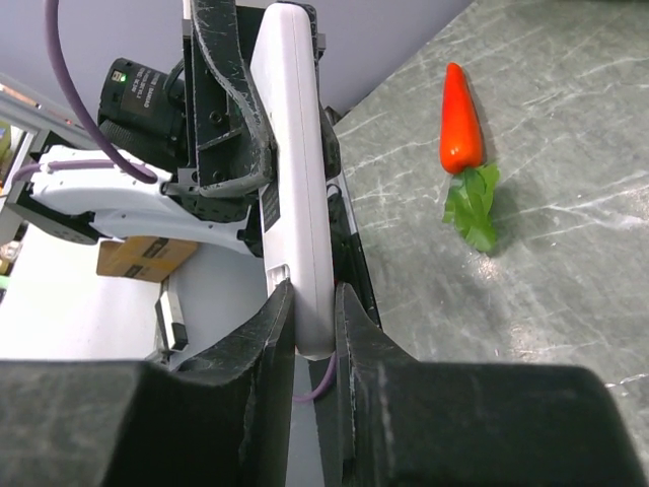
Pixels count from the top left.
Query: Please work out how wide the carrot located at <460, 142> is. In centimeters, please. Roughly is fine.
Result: 4 cm.
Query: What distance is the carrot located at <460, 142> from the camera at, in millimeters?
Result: 434 mm.
